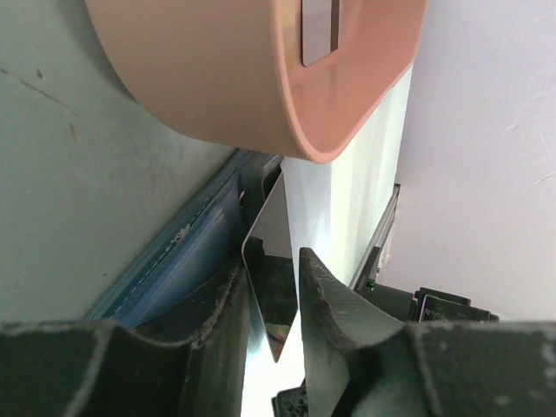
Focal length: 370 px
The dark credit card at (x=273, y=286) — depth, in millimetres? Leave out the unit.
153
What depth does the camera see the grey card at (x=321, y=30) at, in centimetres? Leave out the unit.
16.9
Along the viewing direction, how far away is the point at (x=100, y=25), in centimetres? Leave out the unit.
6.9
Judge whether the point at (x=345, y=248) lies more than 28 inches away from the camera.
Nope.
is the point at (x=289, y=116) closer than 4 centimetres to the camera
Nope.
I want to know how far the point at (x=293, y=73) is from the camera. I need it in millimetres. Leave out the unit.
149
